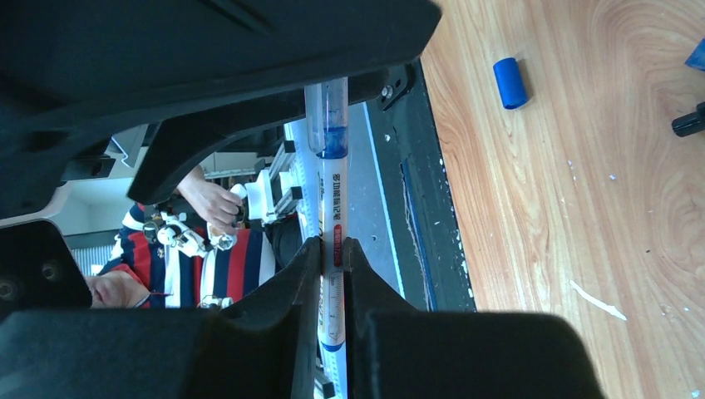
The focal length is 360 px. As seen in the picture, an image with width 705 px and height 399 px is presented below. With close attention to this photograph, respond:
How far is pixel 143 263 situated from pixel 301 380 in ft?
3.793

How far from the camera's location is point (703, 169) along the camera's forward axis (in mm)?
158

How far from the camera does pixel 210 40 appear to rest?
69mm

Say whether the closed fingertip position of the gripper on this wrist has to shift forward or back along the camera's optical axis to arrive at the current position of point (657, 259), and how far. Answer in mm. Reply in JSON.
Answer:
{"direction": "forward", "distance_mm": 28}

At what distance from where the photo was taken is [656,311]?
0.591ft

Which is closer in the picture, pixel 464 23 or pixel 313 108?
pixel 313 108

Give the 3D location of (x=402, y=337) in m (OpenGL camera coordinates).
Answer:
(0.005, -0.012, -0.032)

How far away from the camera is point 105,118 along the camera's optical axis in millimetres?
67

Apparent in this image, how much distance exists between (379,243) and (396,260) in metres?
0.042

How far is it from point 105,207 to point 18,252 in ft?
14.792

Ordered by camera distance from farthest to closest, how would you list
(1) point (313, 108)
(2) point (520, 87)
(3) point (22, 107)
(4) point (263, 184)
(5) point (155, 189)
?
(4) point (263, 184)
(2) point (520, 87)
(5) point (155, 189)
(1) point (313, 108)
(3) point (22, 107)

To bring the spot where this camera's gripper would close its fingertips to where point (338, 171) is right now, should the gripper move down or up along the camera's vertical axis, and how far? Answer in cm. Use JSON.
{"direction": "up", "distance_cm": 2.7}

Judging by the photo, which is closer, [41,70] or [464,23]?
[41,70]

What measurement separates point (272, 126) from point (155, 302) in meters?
1.028

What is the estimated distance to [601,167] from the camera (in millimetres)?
198

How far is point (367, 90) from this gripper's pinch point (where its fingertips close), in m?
0.066

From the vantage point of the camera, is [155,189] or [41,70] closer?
[41,70]

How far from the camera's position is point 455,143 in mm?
311

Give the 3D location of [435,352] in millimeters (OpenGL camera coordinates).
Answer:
(7, -13, -31)

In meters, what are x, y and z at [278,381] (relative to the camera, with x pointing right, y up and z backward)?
(-0.011, -0.030, -0.057)

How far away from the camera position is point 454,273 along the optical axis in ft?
1.088

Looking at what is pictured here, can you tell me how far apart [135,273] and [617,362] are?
1.139 meters

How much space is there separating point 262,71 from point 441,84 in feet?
0.917

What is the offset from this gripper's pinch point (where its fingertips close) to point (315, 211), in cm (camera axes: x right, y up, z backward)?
(-6.2, -0.9, -56.9)

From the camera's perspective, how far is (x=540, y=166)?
23.4 cm

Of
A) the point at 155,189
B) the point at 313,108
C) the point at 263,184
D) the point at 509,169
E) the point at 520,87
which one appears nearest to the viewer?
the point at 313,108

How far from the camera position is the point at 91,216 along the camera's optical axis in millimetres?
3781
